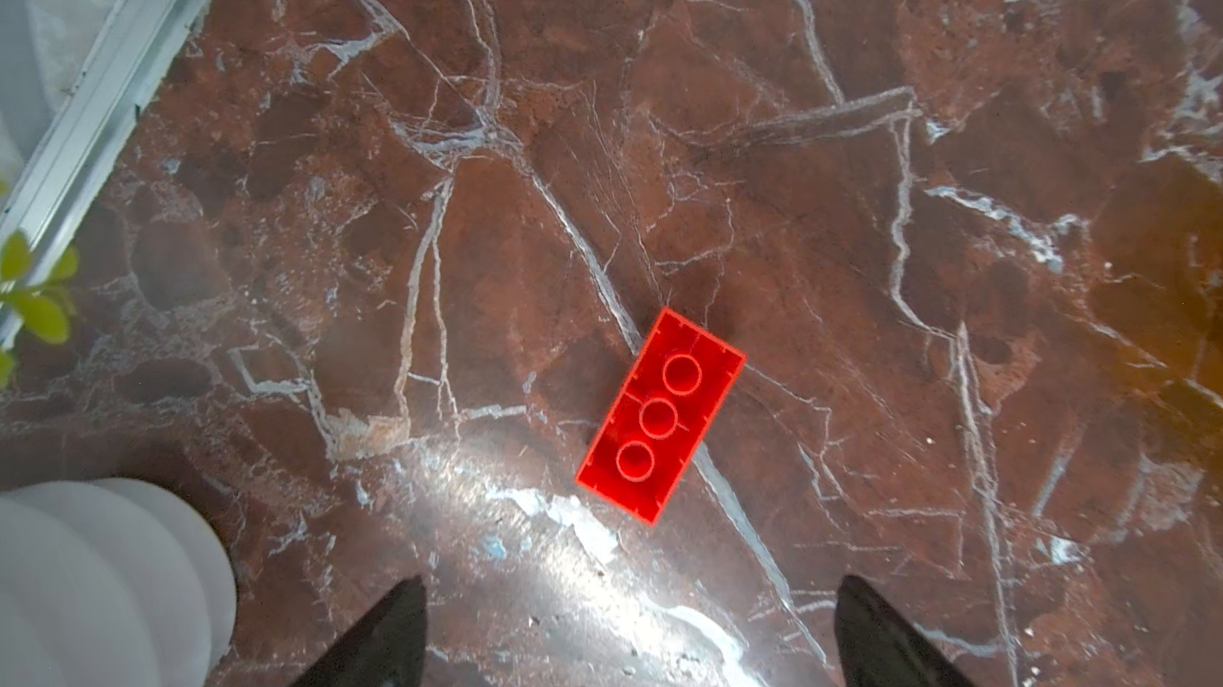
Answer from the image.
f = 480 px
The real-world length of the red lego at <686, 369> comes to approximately 6 cm.
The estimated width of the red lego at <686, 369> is 3 cm.
